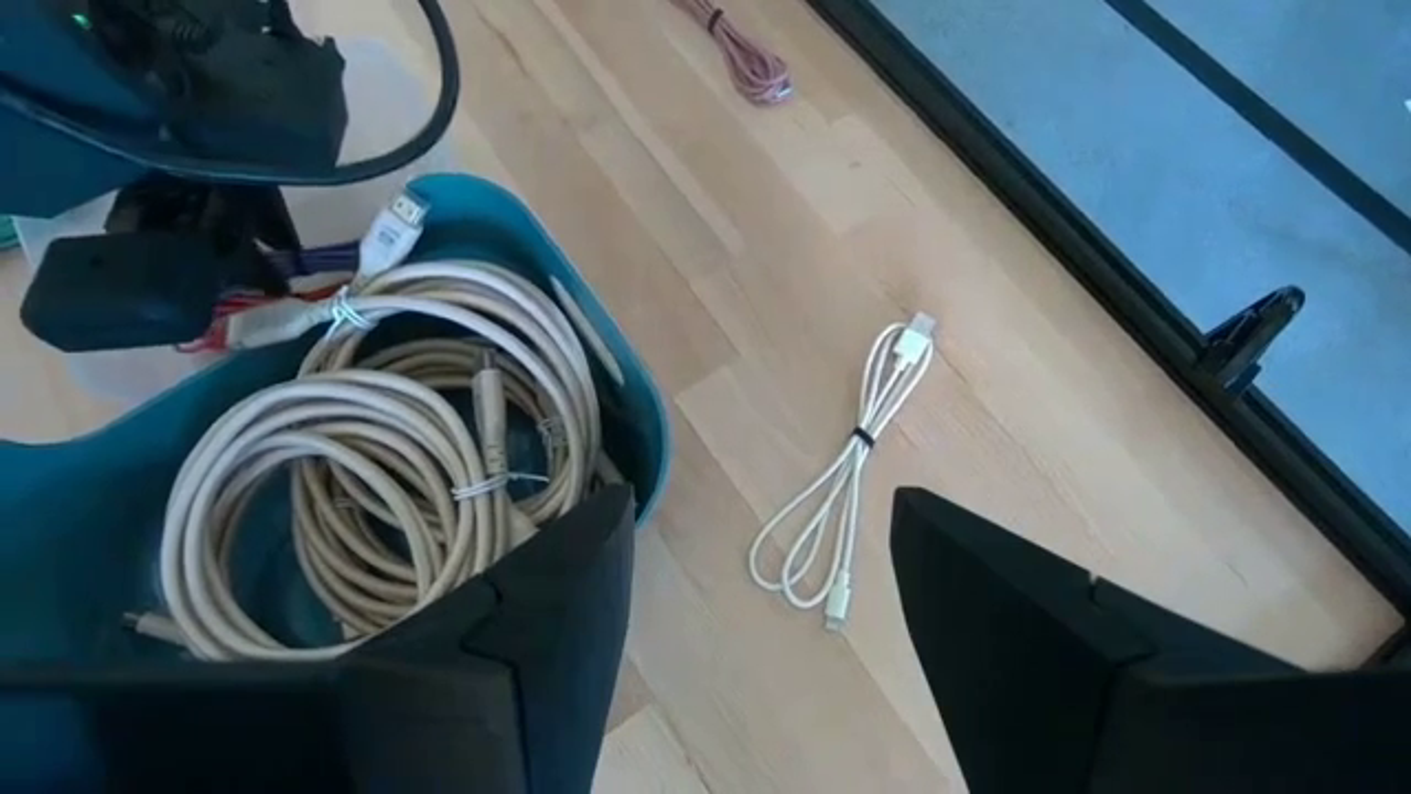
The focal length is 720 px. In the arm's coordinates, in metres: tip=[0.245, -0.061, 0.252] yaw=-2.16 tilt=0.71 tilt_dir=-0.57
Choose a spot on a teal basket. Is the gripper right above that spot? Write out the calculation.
Teal basket: at (84, 486)
Where the gripper would land: (729, 614)
Offset right in the picture ≈ -0.290 m
Offset up in the picture ≈ 0.049 m
Picture right, in the arm's axes = (cos(yaw), sin(yaw)) = (cos(-2.16), sin(-2.16)) = (-0.556, -0.831)
Picture up, in the arm's axes = (-sin(yaw), cos(yaw)) = (0.831, -0.556)
Move = offset right × picture right + offset up × picture up = -0.290 × (-0.556, -0.831) + 0.049 × (0.831, -0.556) = (0.202, 0.214) m
Goal = tip + move = (0.245, -0.061) + (0.202, 0.214) = (0.447, 0.153) m
Length of the move = √(0.202² + 0.214²) = 0.294 m
Lined up (within 0.02 m)? 0.294 ≥ 0.02, so no
